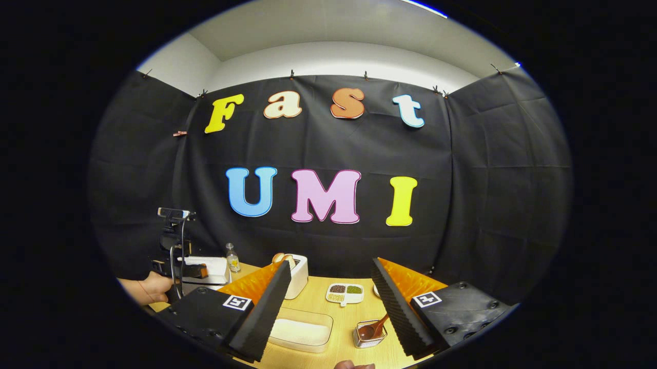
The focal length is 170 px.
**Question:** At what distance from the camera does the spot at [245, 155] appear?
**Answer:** 0.87 m.

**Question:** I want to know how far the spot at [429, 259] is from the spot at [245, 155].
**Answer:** 1.38 m.

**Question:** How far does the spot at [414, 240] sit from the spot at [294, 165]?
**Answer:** 0.85 m.

